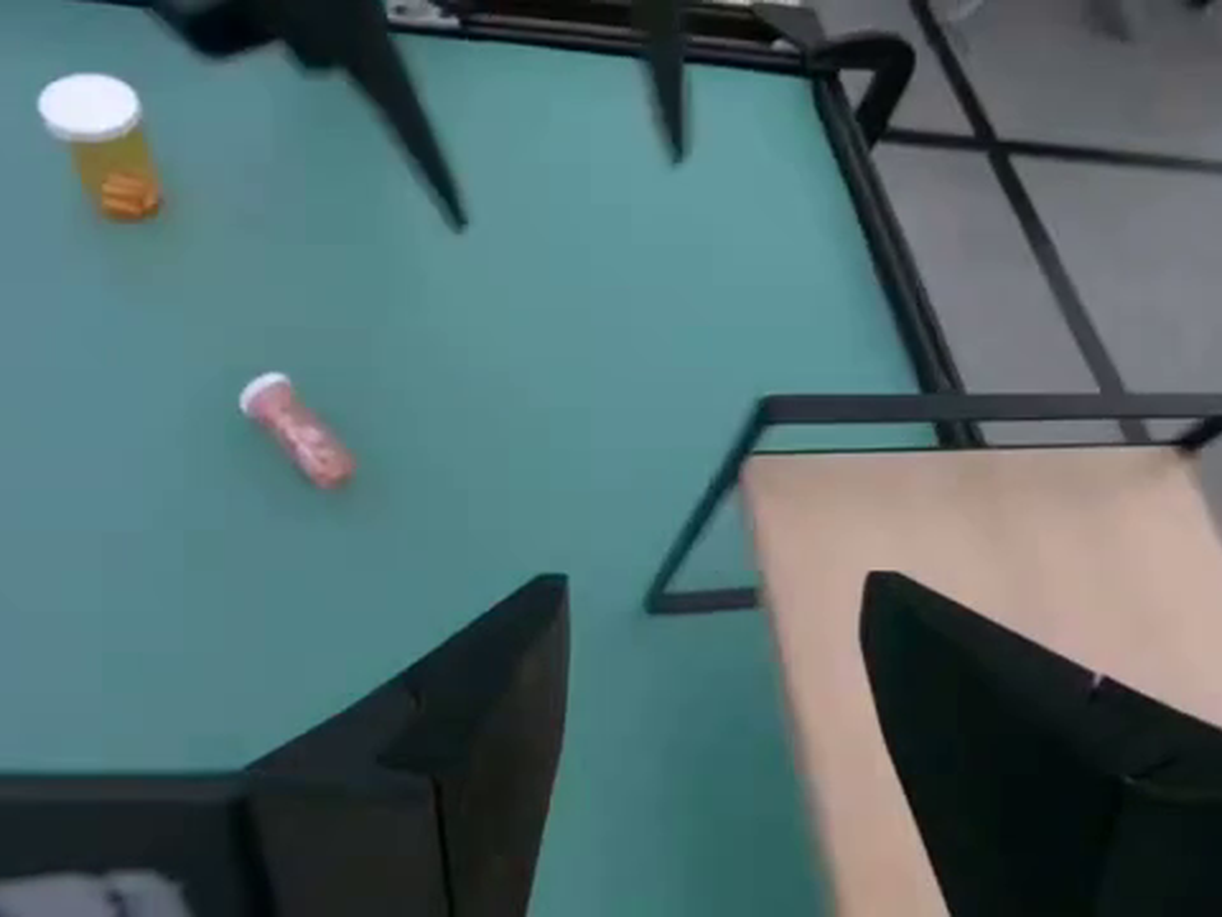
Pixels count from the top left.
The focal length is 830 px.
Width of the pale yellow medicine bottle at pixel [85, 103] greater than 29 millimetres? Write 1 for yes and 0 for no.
1
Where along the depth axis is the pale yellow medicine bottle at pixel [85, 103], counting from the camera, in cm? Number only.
43.0
